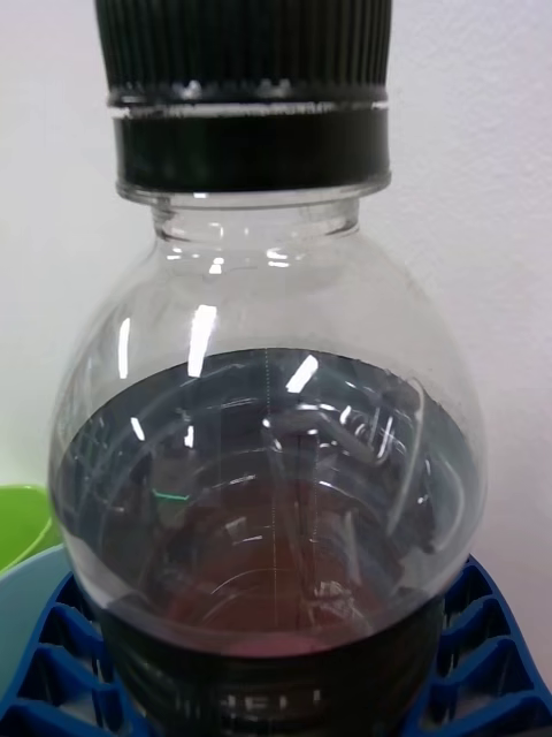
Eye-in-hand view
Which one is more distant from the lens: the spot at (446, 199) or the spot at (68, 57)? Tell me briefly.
The spot at (68, 57), it's more distant.
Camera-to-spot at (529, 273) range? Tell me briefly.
The camera is 8.0 inches from the spot at (529, 273).
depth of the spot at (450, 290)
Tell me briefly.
It's roughly 8.5 inches from the lens.
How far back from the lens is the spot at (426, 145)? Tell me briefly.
Somewhere near 7.6 inches.
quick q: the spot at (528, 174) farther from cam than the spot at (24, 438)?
no
